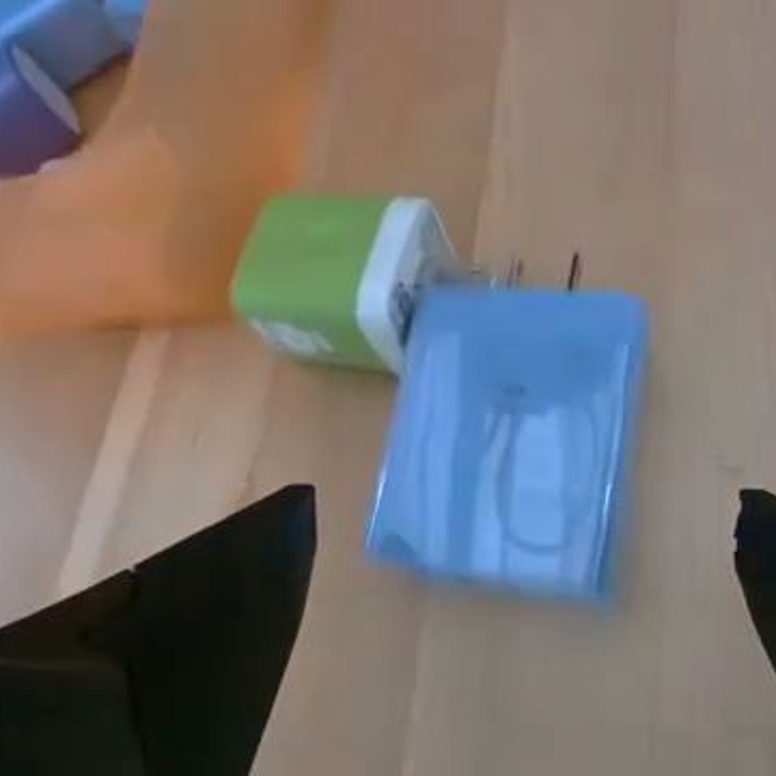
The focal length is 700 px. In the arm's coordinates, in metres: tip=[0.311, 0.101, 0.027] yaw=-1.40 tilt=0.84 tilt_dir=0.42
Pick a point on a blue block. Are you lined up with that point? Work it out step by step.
Blue block: pixel (511, 440)
Going straight down, the gripper lands at: (532, 531)
Gap right in the image: about -0.002 m
Gap up in the image: about 0.017 m
Image right, in the arm's axes = (cos(yaw), sin(yaw)) = (cos(-1.40), sin(-1.40)) = (0.170, -0.985)
Image up, in the arm's axes = (-sin(yaw), cos(yaw)) = (0.985, 0.170)
Move = gap right * image right + gap up * image up = -0.002 * (0.170, -0.985) + 0.017 * (0.985, 0.170) = (0.016, 0.005) m
Target = tip + move = (0.311, 0.101) + (0.016, 0.005) = (0.327, 0.106) m
Length of the move = sqrt(0.016^2 + 0.005^2) = 0.017 m
Lined up (within 0.02 m)? 0.017 < 0.02, so yes
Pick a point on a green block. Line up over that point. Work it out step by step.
Green block: pixel (326, 281)
Going straight down, the gripper lands at: (532, 531)
Gap right in the image: about -0.038 m
Gap up in the image: about 0.053 m
Image right, in the arm's axes = (cos(yaw), sin(yaw)) = (cos(-1.40), sin(-1.40)) = (0.170, -0.985)
Image up, in the arm's axes = (-sin(yaw), cos(yaw)) = (0.985, 0.170)
Move = gap right * image right + gap up * image up = -0.038 * (0.170, -0.985) + 0.053 * (0.985, 0.170) = (0.046, 0.046) m
Target = tip + move = (0.311, 0.101) + (0.046, 0.046) = (0.357, 0.147) m
Length of the move = sqrt(0.046^2 + 0.046^2) = 0.065 m
Lined up already (within 0.02 m)? 0.065 >= 0.02, so no
